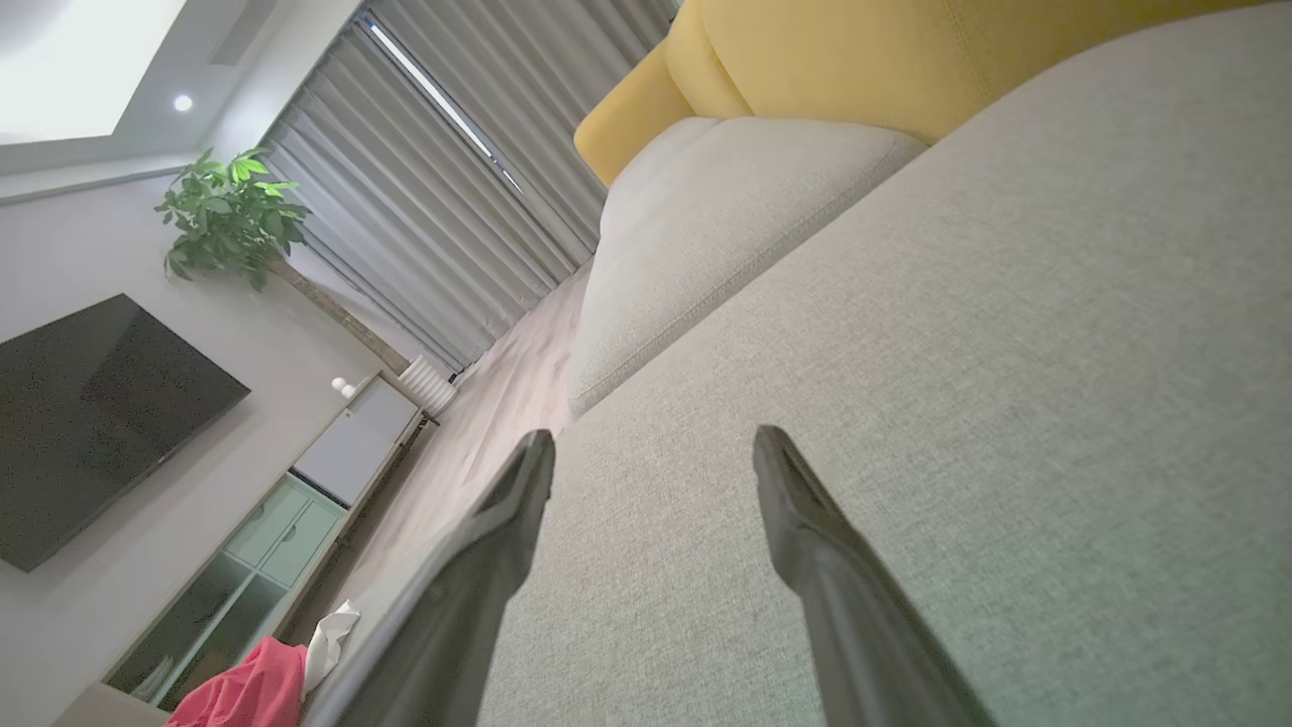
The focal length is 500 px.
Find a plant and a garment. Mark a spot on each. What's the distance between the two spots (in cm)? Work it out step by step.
Plant: pixel (233, 207), depth ≈ 267.0 cm
Garment: pixel (248, 688), depth ≈ 41.8 cm
Gap in the image plane ≈ 234.6 cm
Depth gap = 267.0 - 41.8 = 225.2 cm
Total distance = sqrt(gap in the image plane^2 + depth gap^2) = sqrt(234.6^2 + 225.2^2) = 325.2 cm
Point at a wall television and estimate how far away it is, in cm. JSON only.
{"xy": [91, 424], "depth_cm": 188.3}
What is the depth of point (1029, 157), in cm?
28.2
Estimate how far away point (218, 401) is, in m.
2.37
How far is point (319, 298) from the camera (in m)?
3.11
